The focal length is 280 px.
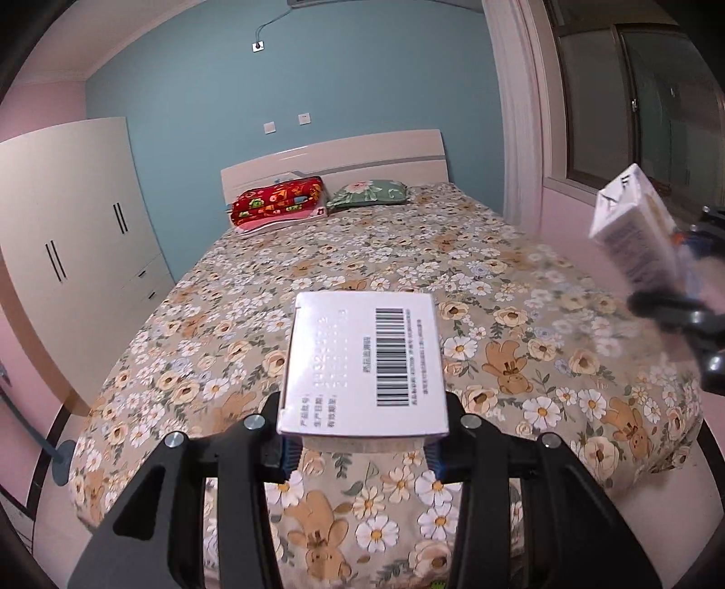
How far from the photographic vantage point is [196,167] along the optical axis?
1824mm

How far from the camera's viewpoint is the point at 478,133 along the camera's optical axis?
1822 mm

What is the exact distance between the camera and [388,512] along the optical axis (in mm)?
326

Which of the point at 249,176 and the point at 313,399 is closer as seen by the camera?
the point at 313,399

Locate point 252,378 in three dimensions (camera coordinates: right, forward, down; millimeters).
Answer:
(-275, 617, 187)

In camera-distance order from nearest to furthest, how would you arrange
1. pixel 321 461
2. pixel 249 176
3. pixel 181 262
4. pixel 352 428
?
pixel 352 428
pixel 321 461
pixel 249 176
pixel 181 262

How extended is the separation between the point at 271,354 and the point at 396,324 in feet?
2.193

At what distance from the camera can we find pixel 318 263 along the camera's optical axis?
1.142 m

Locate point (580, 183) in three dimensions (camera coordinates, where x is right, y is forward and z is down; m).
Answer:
(1.479, 1.358, -0.812)

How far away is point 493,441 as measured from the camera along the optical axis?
2.61 inches

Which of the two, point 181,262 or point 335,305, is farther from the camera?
point 181,262

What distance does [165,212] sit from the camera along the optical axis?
1.971m

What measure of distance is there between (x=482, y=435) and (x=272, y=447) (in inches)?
2.39

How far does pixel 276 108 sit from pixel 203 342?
1.860 metres

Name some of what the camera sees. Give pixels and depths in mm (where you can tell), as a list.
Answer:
- floral sheet (408,281): 892 mm
- green pillow (367,193): 1738 mm
- red pillow (277,204): 1611 mm
- window (635,113)
- small white box (363,367): 69 mm
- carton (635,236)

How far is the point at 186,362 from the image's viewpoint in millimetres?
703

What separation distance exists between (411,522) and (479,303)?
23.22 inches

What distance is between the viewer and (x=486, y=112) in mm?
1702
